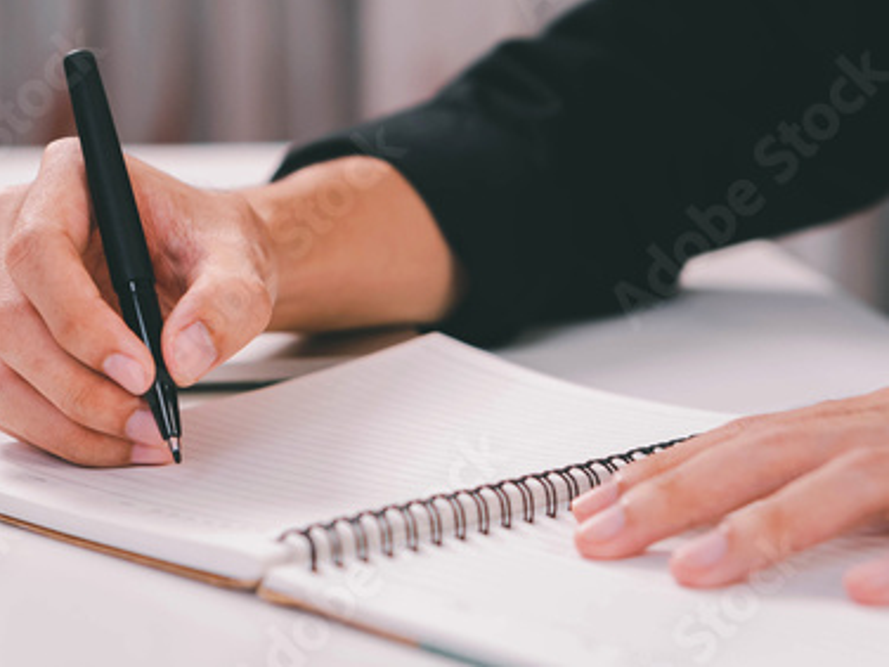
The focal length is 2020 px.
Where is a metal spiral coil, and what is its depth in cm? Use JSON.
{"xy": [455, 509], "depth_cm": 57.8}
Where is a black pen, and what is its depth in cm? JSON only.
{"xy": [121, 230], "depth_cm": 66.2}
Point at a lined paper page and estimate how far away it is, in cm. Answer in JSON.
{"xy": [325, 450], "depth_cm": 64.7}
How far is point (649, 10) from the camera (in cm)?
90.4
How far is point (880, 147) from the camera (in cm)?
90.8
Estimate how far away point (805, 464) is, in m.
0.586
